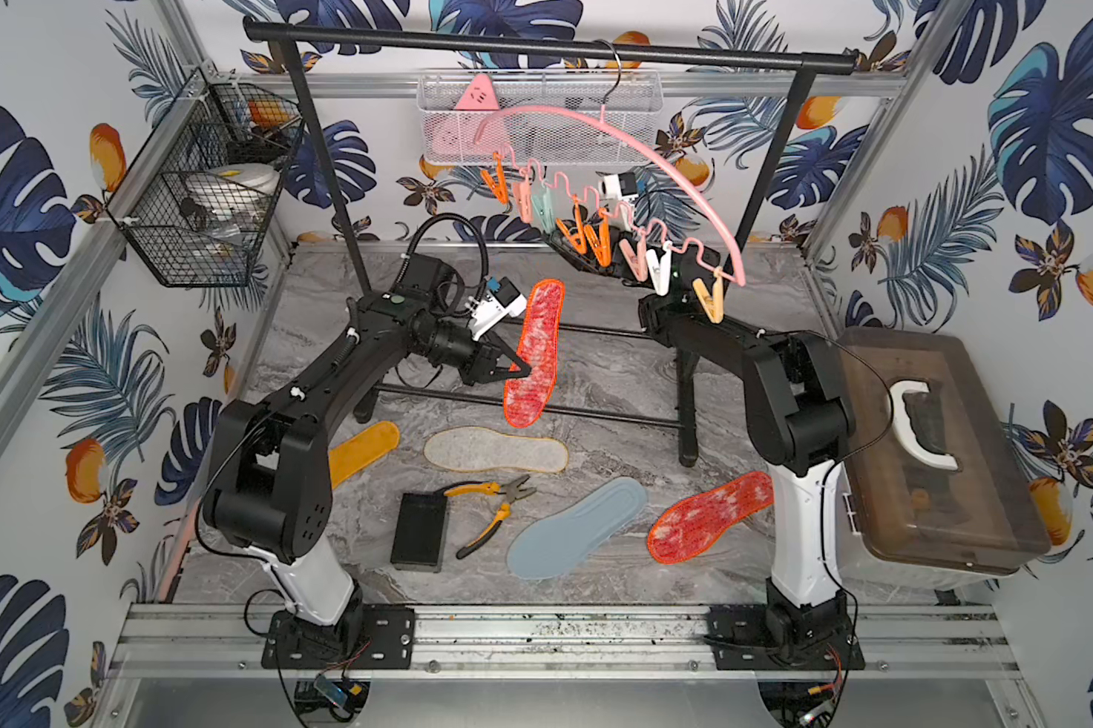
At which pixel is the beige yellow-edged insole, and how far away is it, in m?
(459, 449), 0.930 m
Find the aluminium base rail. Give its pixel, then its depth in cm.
(155, 639), 77.6 cm
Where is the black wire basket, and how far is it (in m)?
(192, 201), 0.857 m
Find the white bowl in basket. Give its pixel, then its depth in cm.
(237, 192), 81.3 cm
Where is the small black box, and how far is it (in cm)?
(417, 544), 80.8 cm
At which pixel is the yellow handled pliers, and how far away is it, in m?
(514, 489), 0.884 m
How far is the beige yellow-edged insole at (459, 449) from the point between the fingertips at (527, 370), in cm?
22.0
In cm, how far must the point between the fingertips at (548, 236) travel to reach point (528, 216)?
4.6
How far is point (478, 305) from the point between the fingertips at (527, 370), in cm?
13.1
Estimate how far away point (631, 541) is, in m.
0.847
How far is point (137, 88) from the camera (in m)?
0.805
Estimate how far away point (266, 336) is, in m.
1.121
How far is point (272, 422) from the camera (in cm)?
49.0
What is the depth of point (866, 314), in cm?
109.8
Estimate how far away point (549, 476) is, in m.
0.914
